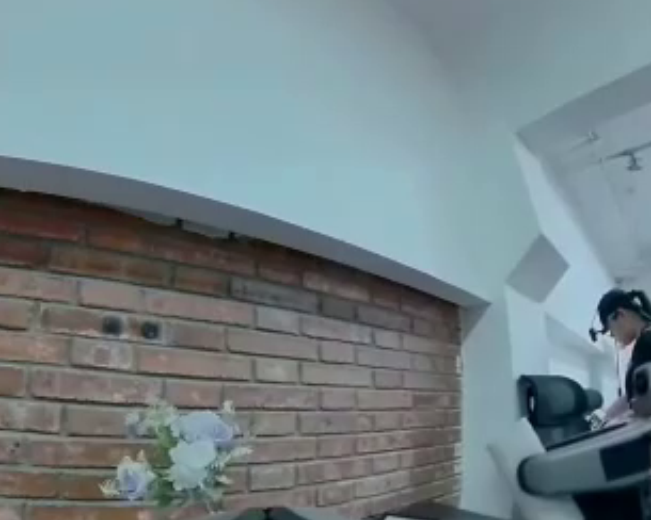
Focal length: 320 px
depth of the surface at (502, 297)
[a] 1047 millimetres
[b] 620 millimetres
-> a
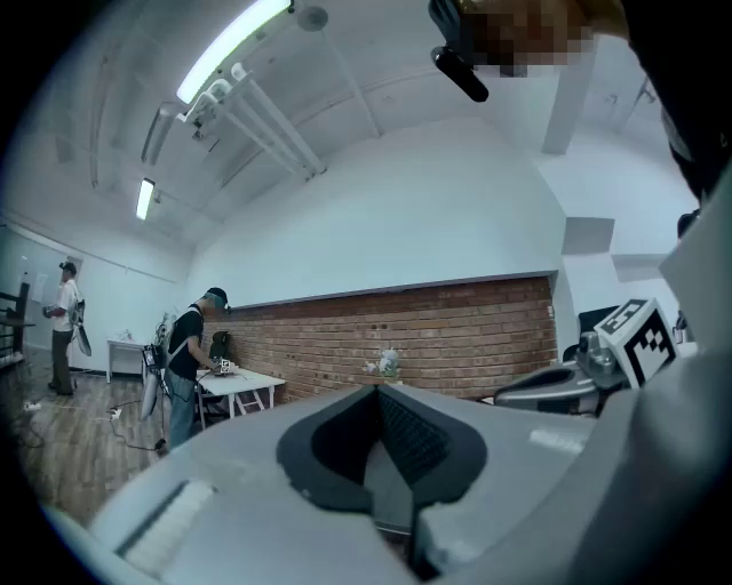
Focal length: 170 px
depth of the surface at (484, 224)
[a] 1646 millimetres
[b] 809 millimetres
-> b
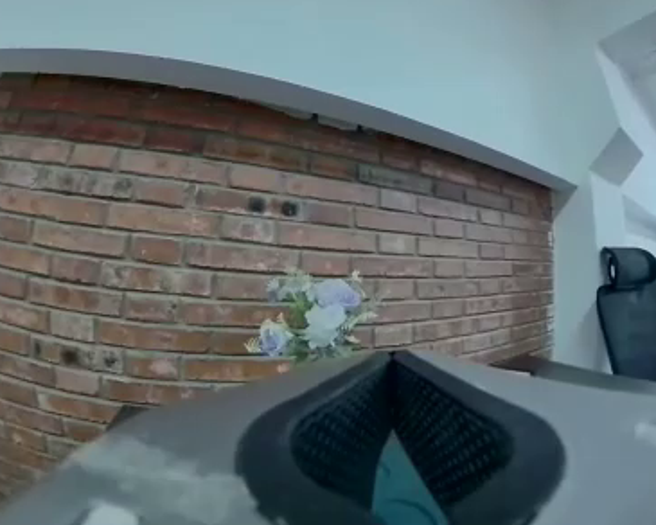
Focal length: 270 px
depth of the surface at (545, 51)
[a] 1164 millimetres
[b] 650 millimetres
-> b
